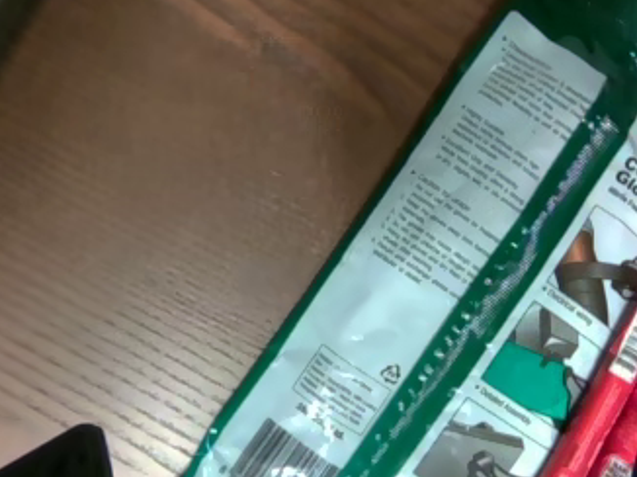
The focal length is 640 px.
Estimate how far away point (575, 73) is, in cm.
26.3
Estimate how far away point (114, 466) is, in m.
0.267
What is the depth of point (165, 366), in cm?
26.7
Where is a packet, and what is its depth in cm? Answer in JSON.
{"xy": [612, 130], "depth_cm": 26.3}
